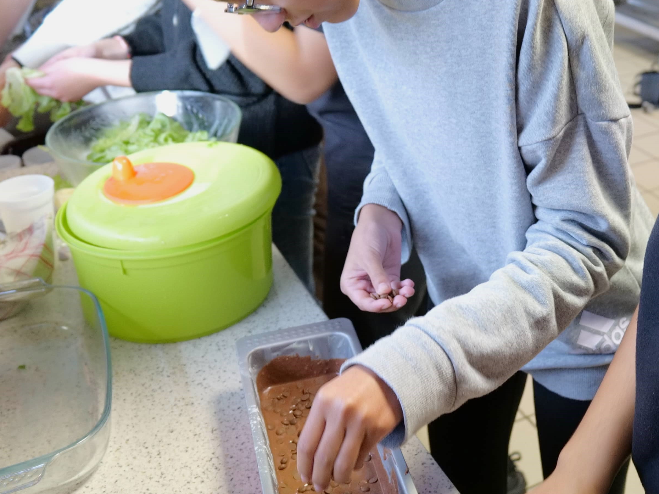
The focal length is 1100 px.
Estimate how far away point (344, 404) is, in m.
0.879
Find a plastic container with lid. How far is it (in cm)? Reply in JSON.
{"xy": [175, 238], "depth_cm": 115.1}
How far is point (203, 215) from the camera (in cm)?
116.8
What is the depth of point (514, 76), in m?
1.023
